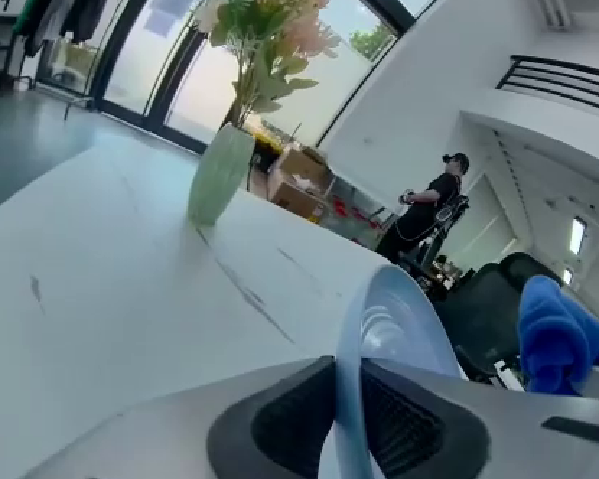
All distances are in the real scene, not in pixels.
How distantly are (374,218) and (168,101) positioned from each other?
259.3 cm

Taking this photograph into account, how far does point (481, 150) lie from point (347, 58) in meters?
2.345

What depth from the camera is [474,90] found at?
196.4 centimetres

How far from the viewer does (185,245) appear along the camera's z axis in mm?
240

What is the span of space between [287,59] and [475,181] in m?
3.888

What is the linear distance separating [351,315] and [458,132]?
336.1 cm

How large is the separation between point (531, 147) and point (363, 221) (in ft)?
8.409

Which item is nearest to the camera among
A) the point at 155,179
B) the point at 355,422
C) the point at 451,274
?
the point at 355,422

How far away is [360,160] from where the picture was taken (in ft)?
7.911

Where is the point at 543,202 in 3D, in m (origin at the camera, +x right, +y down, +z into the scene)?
(4.099, -0.726, 2.306)

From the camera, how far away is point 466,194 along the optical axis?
2862 mm

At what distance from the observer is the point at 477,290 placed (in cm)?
84.6

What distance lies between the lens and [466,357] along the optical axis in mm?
435

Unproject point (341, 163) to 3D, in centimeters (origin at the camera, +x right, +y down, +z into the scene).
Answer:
(46.0, -87.8, 240.6)

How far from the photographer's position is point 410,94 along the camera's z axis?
6.646 feet

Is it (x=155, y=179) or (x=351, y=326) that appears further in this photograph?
(x=155, y=179)

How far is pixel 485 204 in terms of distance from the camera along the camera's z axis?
317.8 cm

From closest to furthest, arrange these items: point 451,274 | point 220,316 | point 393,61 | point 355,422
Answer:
1. point 355,422
2. point 220,316
3. point 393,61
4. point 451,274

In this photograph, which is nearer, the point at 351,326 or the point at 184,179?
the point at 351,326

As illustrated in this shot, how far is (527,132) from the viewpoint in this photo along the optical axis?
1.366 meters

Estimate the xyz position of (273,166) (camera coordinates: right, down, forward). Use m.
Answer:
(-0.269, -0.722, 2.146)

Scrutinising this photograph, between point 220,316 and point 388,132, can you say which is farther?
point 388,132

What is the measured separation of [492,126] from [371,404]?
10.524 ft
